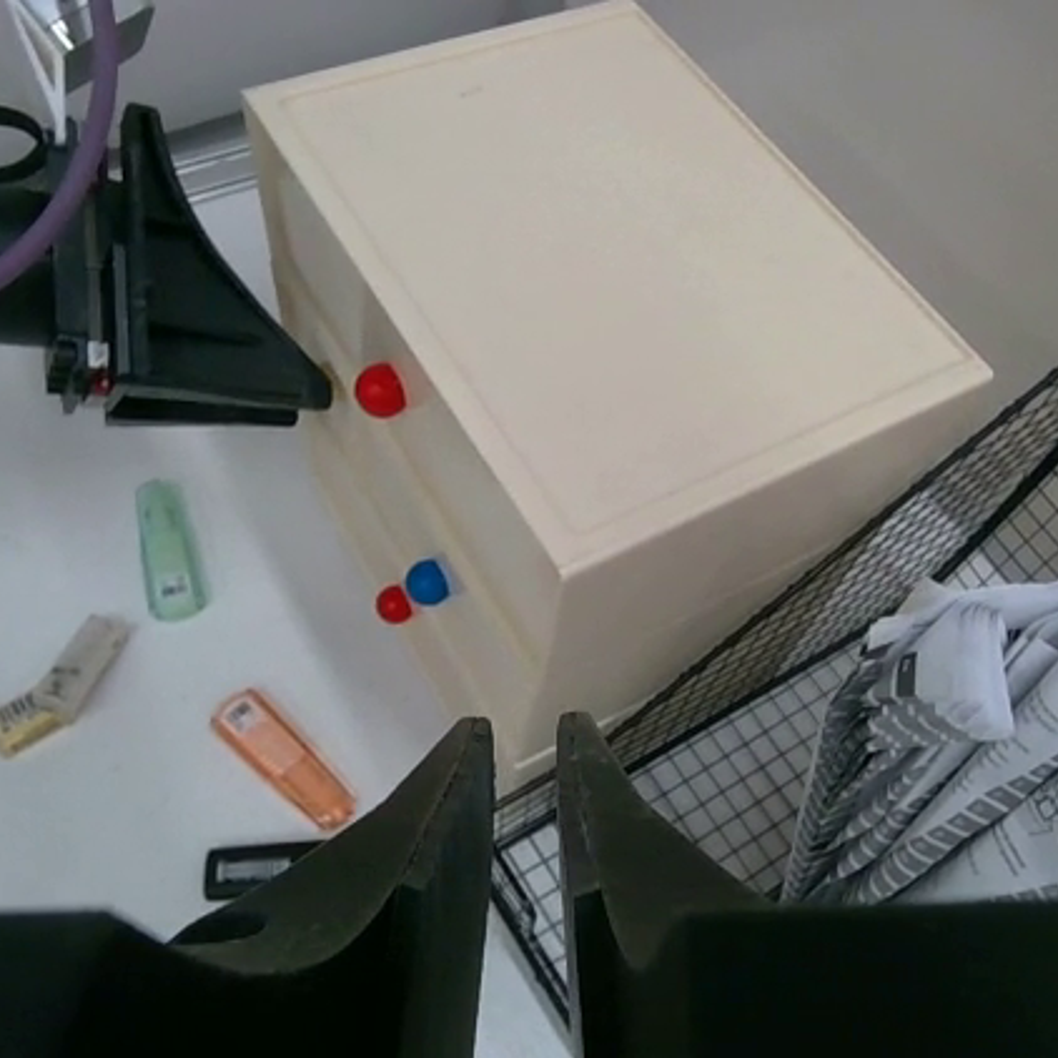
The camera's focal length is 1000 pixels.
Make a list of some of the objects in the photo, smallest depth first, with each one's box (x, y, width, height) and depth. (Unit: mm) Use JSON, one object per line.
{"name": "cream wooden box", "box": [246, 3, 744, 787], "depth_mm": 312}
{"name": "red ball", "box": [354, 364, 52, 55], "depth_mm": 340}
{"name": "blue ball", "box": [404, 559, 47, 48], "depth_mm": 399}
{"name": "orange marker", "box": [211, 689, 143, 141], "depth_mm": 478}
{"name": "red ball", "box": [376, 584, 38, 40], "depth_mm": 480}
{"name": "green marker", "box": [135, 481, 73, 141], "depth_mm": 507}

